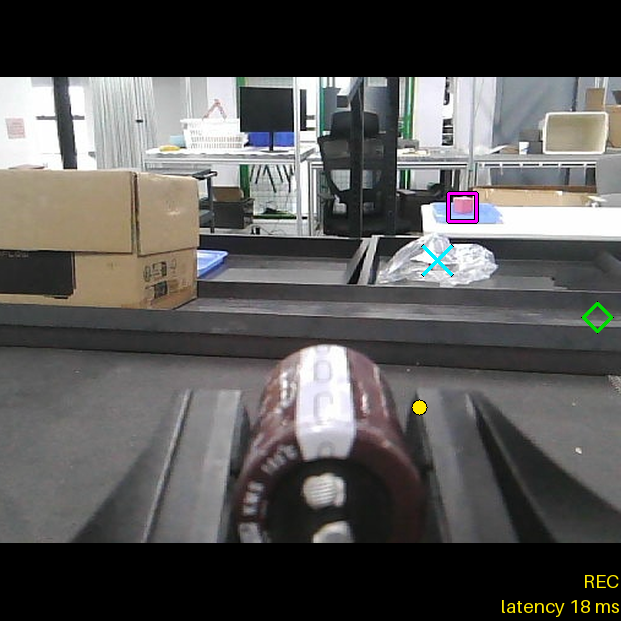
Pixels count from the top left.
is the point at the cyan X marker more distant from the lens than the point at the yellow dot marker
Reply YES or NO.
YES
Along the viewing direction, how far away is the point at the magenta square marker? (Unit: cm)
206 cm
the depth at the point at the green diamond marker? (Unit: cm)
103 cm
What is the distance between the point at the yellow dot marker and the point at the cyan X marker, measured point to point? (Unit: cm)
144 cm
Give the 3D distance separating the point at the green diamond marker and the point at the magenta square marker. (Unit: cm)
109 cm
